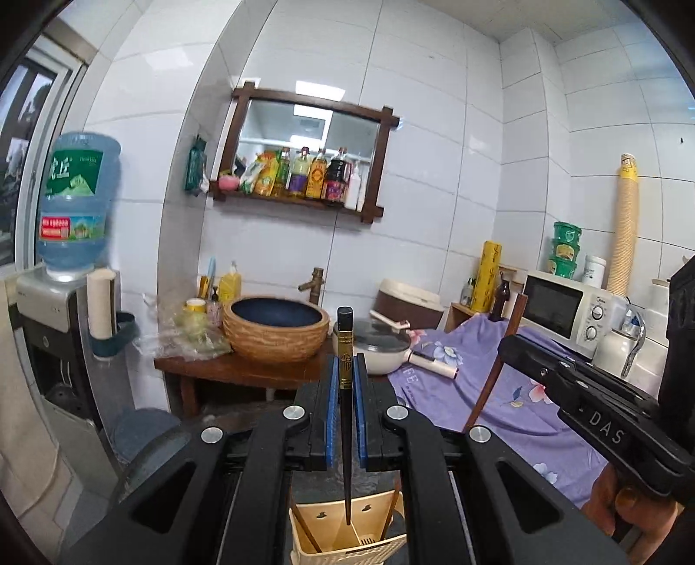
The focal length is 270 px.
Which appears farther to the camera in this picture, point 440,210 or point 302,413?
point 440,210

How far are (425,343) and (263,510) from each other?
0.97 meters

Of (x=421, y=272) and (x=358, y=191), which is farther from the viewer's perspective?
(x=421, y=272)

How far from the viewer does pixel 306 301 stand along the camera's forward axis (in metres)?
1.20

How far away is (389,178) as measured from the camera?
45.78 inches

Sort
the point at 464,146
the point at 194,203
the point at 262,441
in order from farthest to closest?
the point at 464,146 → the point at 194,203 → the point at 262,441

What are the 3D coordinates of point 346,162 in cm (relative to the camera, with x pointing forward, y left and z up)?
(101.0, 0.2, 53.9)

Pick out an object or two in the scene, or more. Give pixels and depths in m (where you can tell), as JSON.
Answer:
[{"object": "gold band", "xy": [346, 348]}, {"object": "water dispenser", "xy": [74, 204]}, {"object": "woven basin", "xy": [276, 328], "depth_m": 0.778}, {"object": "white lidded pot", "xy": [385, 350], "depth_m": 0.839}, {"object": "cream utensil holder", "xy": [348, 528]}, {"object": "microwave", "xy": [565, 311], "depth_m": 0.772}]

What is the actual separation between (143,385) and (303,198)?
0.98 meters

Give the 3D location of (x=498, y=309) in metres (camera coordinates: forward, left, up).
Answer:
(1.066, -0.683, -0.075)

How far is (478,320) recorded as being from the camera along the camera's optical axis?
1135 millimetres

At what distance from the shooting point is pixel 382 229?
121.5 centimetres

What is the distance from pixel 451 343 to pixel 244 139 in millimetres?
1273

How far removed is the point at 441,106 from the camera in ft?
3.65

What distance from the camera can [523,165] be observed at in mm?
1083

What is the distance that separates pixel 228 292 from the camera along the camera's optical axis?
1.05 m

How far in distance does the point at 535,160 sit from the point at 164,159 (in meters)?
1.60

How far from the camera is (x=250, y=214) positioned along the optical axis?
1.08 m
